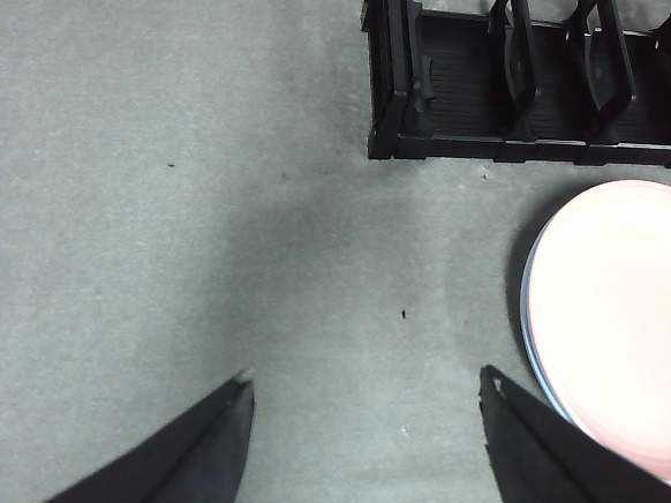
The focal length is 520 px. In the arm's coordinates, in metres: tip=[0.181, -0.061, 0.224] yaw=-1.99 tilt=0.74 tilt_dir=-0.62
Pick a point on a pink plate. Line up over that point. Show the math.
Pink plate: pixel (635, 329)
Spot straight below the gripper: (310, 429)
Gap right in the picture ~ 0.223 m
Gap up in the picture ~ 0.068 m
Picture right, in the arm's axes = (cos(yaw), sin(yaw)) = (cos(-1.99), sin(-1.99)) = (-0.407, -0.913)
Picture up, in the arm's axes = (-sin(yaw), cos(yaw)) = (0.913, -0.407)
Move = gap right * picture right + gap up * picture up = 0.223 * (-0.407, -0.913) + 0.068 * (0.913, -0.407) = (-0.029, -0.231) m
Goal = tip + move = (0.181, -0.061) + (-0.029, -0.231) = (0.152, -0.292) m
Length of the move = sqrt((-0.029)**2 + (-0.231)**2) = 0.233 m
Lined up before the move (within 0.02 m)? 0.233 >= 0.02, so no
